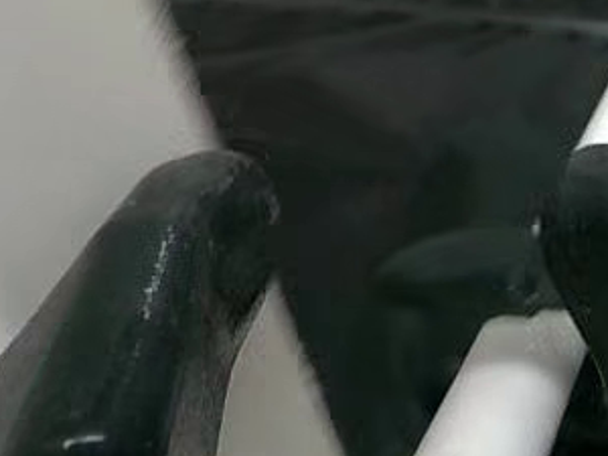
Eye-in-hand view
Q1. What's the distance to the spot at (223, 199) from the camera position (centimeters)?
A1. I'd estimate 8.3 cm.

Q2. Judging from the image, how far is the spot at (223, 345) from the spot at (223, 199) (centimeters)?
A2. It's about 1.4 cm.

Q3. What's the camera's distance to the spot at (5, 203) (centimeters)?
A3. 8.4 cm, roughly.

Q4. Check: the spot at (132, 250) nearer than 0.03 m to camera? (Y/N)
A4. N

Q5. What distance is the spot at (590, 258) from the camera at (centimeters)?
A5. I'd say 8.7 cm.

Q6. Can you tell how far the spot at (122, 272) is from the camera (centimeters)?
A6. Roughly 7.0 cm.

